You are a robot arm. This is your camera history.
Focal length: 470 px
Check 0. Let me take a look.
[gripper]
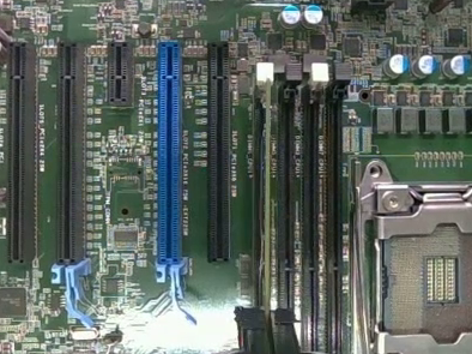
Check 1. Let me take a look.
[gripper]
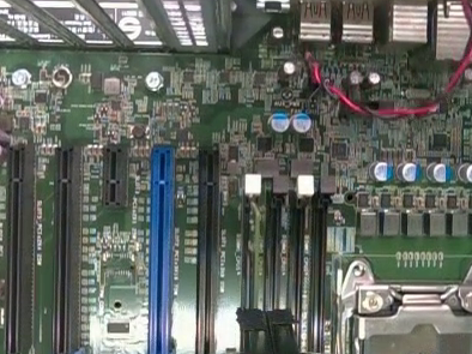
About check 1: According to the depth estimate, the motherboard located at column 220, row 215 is 212 mm from the camera.
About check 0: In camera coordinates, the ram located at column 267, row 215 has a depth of 196 mm.
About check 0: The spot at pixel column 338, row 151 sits 201 mm from the camera.
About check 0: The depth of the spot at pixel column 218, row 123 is 199 mm.
